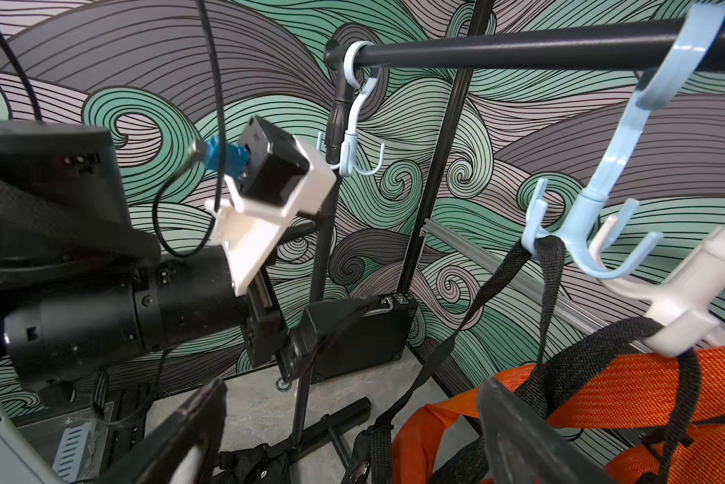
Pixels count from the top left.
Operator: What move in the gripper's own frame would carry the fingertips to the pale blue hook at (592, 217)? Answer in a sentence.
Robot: Reaching the pale blue hook at (592, 217) means the fingers travel 0.137 meters right, 0.030 meters up and 0.079 meters forward.
